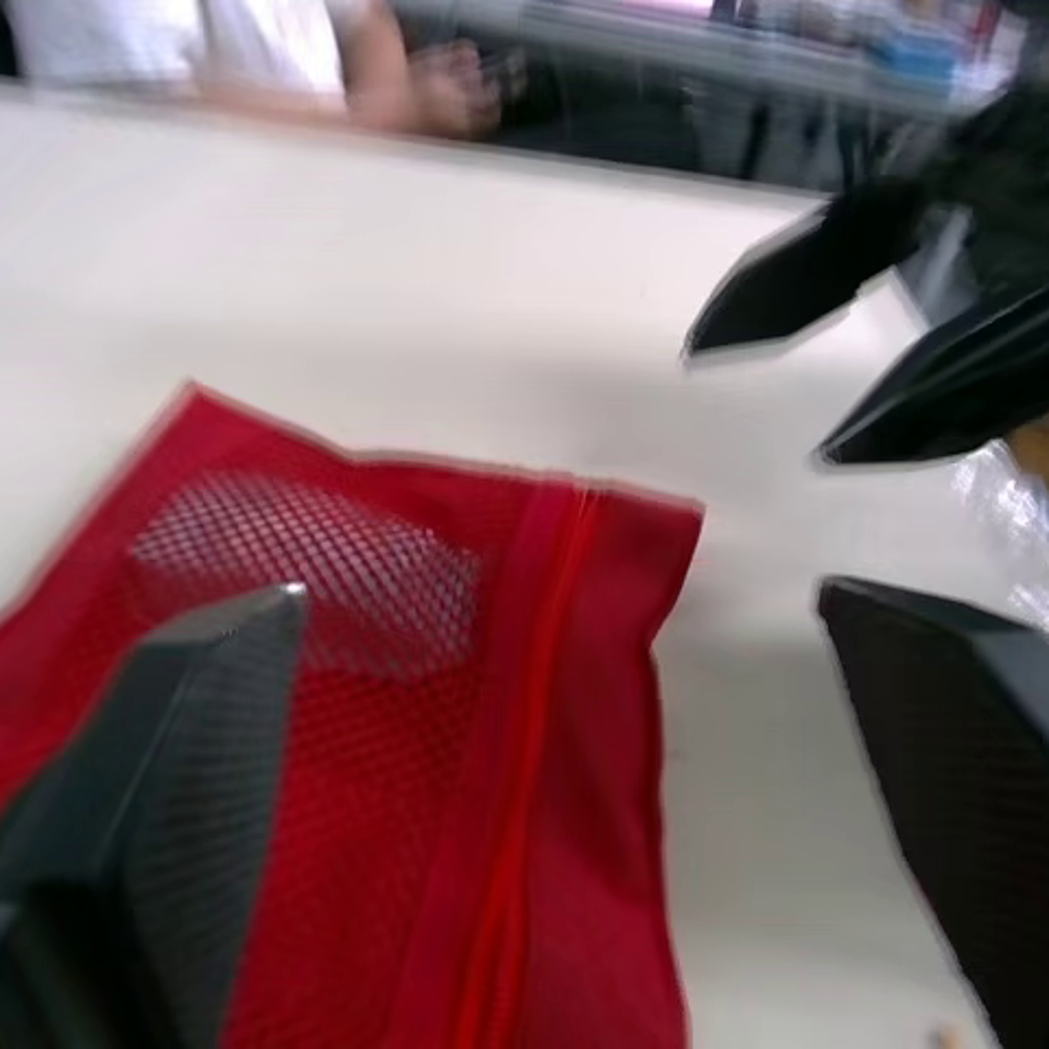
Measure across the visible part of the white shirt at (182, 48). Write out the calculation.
Physical size ~ 32.1 cm
Endpoints: (18, 48), (337, 48)
Size in pixels = 337 - 18 = 319 px
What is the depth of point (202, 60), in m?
0.801
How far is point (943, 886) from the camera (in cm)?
7.6
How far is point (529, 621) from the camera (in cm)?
22.5
